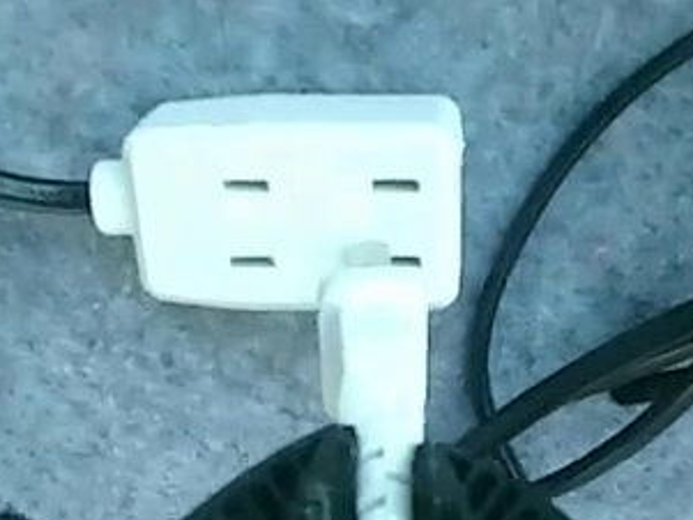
In this image, the depth of pixel (x=643, y=28) is roughly 15.6 cm.
Looking through the camera, the white outlet block near (x=284, y=196) is about 15.2 cm away.
The z-distance from the camera to pixel (x=611, y=240) is 16.9 cm.
Between the white two-prong plug near (x=376, y=353) and the white outlet block near (x=284, y=196), the distance is 3.1 cm.
Measured from the camera, the white two-prong plug near (x=376, y=353) is 13.3 cm away.
